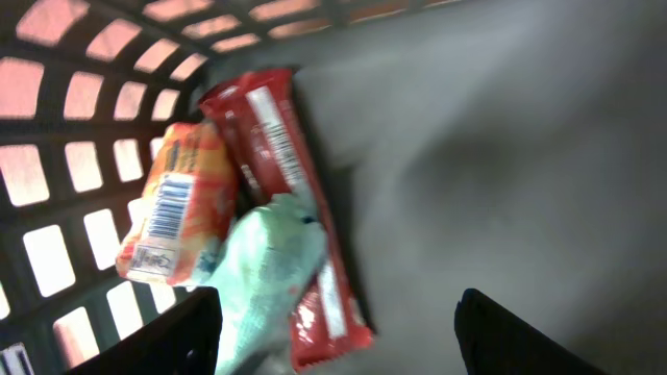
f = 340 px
Guess how far the pale green packet at column 265, row 272 is from the lens. (Unit: inches) A rough figure will do. Write numbers in words. Answer: six inches
Gripper needs to go left or right to reach the orange packet at column 178, row 203? Answer: left
What's the forward offset of the red packet at column 281, row 188 from the fingertips along the tool axis? (Unit: inches) A rough figure will do. Write numbers in words. Answer: three inches
Which way is the pale green packet at column 265, row 272, left or right of the gripper jaws? Answer: left
